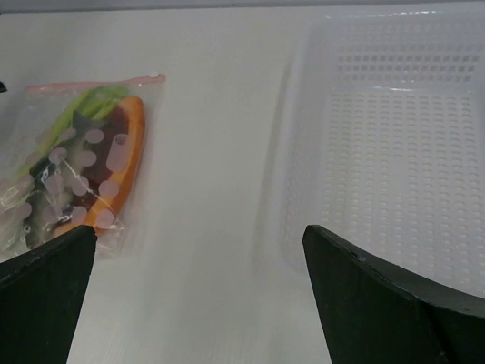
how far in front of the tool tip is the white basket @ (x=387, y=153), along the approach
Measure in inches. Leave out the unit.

9.3

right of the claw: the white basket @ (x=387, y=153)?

Yep.

